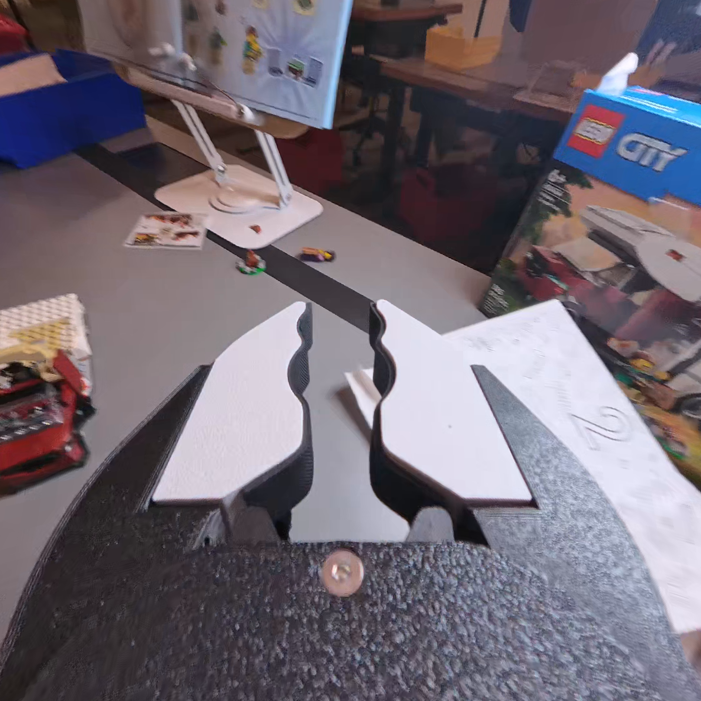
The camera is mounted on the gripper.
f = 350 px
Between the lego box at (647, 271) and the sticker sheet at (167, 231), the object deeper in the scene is the sticker sheet.
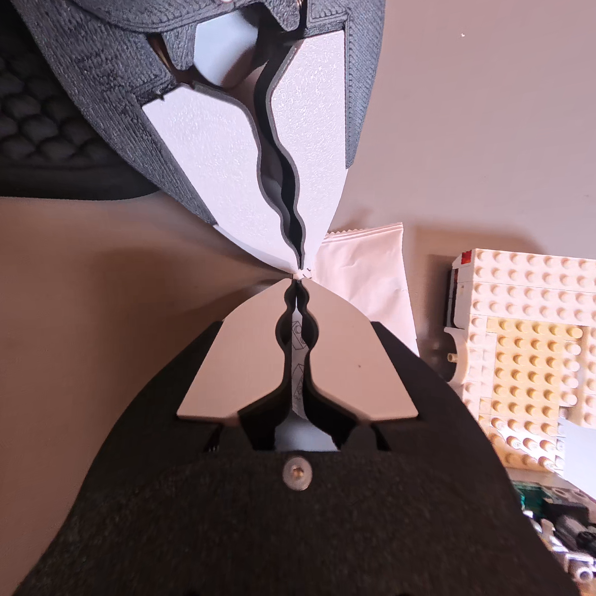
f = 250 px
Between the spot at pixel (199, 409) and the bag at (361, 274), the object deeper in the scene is the bag at (361, 274).
